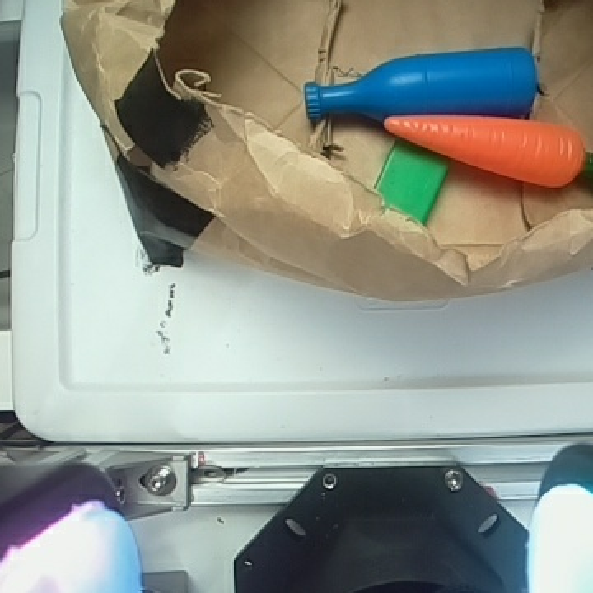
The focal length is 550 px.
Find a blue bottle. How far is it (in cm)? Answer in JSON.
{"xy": [483, 81], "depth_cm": 25.5}
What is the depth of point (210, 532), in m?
0.28
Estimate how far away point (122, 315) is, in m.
0.29
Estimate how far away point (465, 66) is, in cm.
25.5
